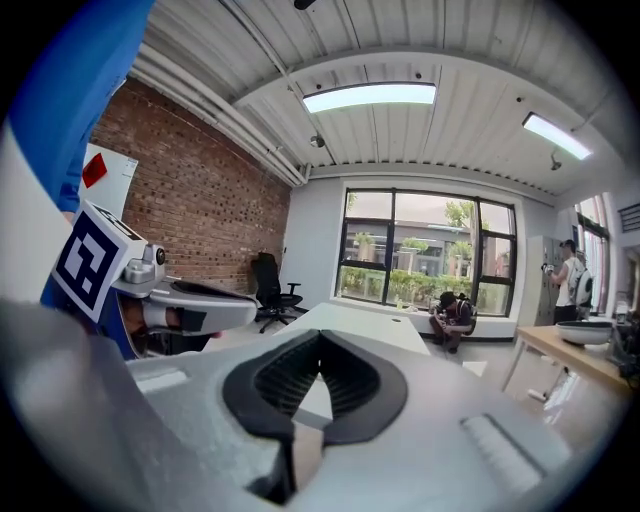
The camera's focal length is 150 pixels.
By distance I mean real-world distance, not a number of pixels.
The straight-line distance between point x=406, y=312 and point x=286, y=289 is 2.2 meters.
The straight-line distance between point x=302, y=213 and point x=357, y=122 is 1.9 meters.
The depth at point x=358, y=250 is 2.8 meters.
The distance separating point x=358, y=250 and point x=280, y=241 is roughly 1.5 meters.
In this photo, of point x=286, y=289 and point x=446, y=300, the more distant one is point x=286, y=289.
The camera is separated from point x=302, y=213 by 3.0 meters.
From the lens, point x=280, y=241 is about 3.0 meters away.
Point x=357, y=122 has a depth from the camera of 1.6 meters.
